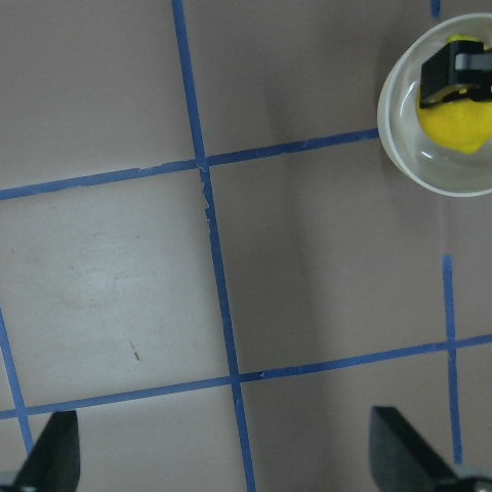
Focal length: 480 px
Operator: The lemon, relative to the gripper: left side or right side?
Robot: right
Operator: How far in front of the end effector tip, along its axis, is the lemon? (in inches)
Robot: roughly 11in
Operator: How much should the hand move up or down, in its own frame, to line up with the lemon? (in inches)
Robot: up by 5in
